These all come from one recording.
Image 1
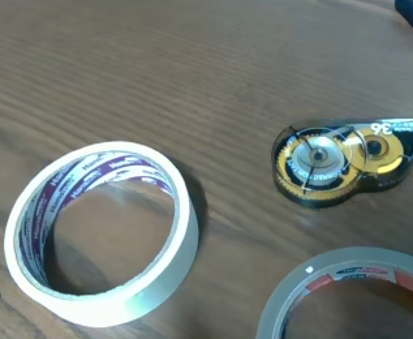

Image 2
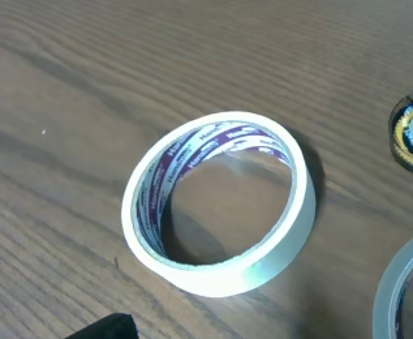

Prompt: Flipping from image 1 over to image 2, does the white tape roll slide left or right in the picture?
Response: right

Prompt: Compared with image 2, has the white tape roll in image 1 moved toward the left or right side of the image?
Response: left

